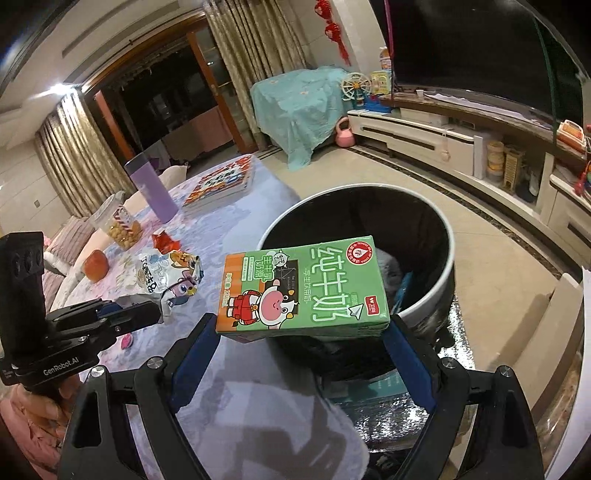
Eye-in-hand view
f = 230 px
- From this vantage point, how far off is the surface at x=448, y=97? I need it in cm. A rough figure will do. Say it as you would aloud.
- seventy-five centimetres
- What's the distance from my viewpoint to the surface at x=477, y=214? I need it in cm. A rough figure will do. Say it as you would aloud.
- eighty centimetres
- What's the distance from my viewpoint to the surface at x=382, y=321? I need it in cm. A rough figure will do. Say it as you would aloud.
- nine centimetres
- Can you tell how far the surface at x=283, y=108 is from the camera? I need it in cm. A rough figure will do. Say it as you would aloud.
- one hundred fifty-nine centimetres
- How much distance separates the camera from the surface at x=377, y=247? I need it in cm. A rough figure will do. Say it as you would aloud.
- thirty centimetres
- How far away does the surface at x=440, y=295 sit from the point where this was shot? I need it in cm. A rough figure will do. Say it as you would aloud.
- fifteen centimetres
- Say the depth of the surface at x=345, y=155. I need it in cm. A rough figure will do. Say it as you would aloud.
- one hundred sixty-five centimetres
